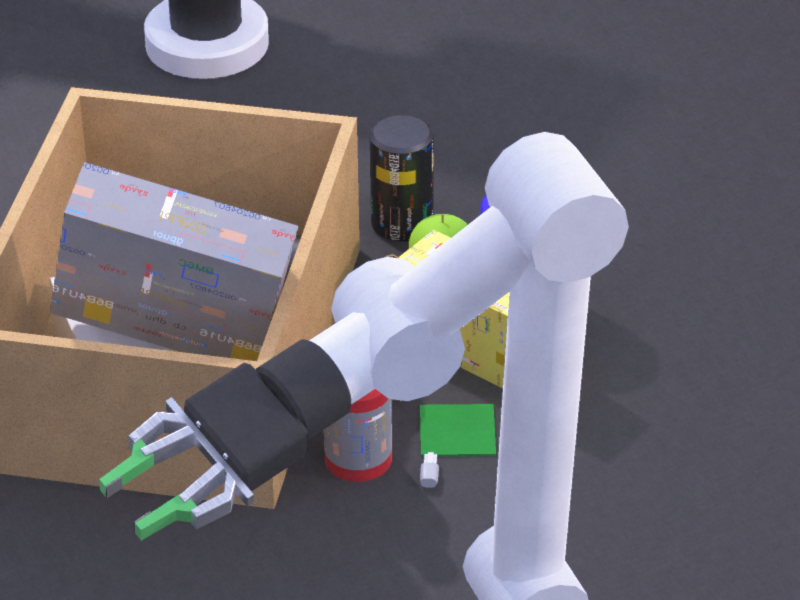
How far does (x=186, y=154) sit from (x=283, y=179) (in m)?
0.104

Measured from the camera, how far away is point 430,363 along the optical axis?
6.790ft

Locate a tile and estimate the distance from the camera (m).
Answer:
(457, 430), 2.597 m

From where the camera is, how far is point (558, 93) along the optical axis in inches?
119.72

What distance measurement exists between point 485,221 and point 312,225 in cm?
59.9

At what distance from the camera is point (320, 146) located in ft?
8.958

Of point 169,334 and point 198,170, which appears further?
point 198,170

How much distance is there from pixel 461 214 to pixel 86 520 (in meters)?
0.589

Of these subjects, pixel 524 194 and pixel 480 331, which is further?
pixel 480 331

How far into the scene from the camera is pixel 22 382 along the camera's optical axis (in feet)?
8.128

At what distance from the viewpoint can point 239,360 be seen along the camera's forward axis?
2423 millimetres

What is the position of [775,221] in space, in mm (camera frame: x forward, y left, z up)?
(2854, -400, 84)

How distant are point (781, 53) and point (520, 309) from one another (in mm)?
1172

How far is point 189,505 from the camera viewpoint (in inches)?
78.37

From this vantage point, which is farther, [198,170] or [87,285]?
[198,170]

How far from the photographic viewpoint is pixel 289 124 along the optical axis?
2.720m

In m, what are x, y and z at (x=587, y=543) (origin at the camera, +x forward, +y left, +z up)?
(2.480, -0.173, -0.225)

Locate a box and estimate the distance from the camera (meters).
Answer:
(169, 266), 2.465 meters

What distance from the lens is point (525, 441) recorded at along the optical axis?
6.865 feet
